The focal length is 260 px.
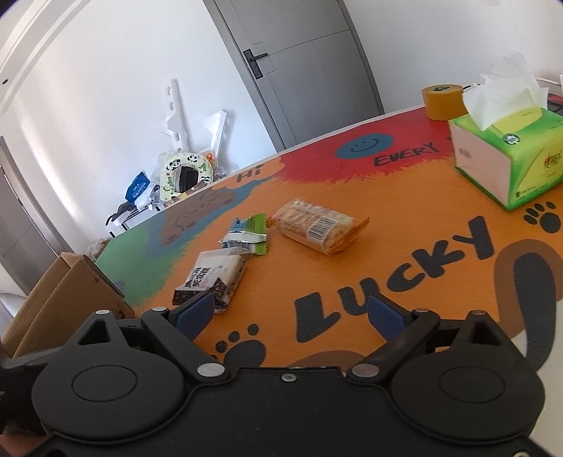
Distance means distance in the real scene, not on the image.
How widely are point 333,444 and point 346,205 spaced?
0.253m

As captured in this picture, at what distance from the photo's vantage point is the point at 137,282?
13.19 inches

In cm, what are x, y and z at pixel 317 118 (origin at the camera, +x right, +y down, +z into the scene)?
(20.8, -80.5, 175.3)

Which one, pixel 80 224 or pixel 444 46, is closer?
pixel 444 46

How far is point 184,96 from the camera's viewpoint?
1576 millimetres

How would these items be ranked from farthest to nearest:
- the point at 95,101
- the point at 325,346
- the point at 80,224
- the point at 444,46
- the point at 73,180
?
the point at 80,224 > the point at 73,180 > the point at 95,101 > the point at 444,46 > the point at 325,346

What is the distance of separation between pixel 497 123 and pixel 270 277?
0.250m

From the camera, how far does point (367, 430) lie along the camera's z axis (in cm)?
3.8

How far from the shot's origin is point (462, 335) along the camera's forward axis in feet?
0.219

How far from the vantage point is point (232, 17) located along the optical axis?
1293mm

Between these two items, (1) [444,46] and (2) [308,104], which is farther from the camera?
(2) [308,104]

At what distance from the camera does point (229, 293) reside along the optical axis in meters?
0.224

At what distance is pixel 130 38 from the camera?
49.32 inches

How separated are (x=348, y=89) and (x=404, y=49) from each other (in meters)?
0.694

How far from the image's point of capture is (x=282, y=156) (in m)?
0.489

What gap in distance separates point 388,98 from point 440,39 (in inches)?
33.71

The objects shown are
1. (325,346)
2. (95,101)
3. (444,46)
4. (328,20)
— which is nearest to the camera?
(325,346)

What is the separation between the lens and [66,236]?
2.028 meters

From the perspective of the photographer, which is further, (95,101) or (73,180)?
(73,180)

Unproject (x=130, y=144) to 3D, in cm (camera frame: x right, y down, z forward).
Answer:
(-124.2, -68.6, 172.2)

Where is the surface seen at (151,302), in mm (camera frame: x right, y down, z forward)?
(-164, 85, 277)

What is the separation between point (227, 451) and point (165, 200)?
1833 millimetres

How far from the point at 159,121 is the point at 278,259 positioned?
1.892 m
